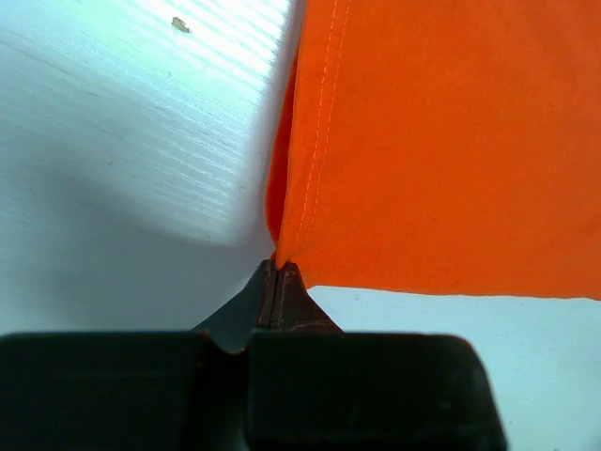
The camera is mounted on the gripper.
The picture puts the spot at (545, 70) at a depth of 179mm.
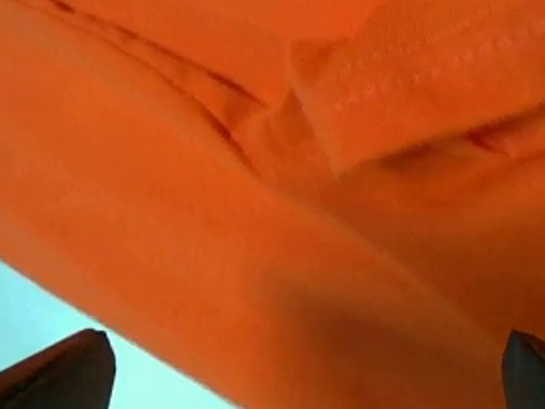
The picture puts the spot at (103, 6) at a depth of 222mm.
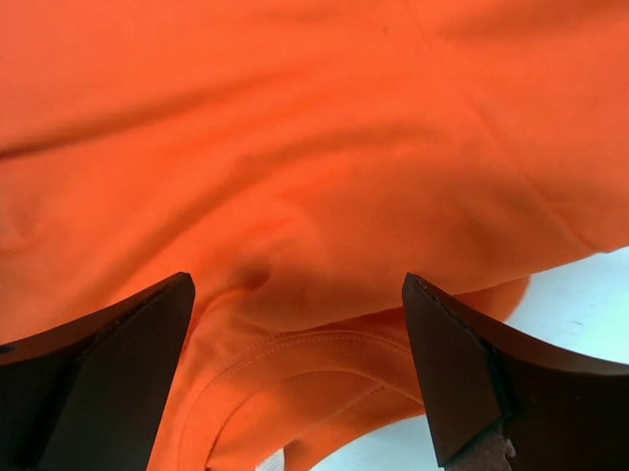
The picture puts the spot at (431, 70) at a depth of 158mm.
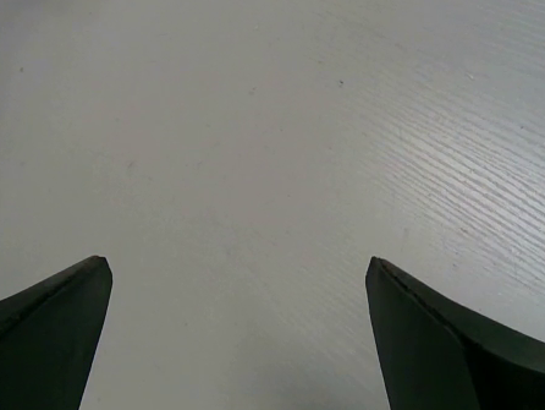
The picture puts the spot at (257, 394) at a depth of 317mm.
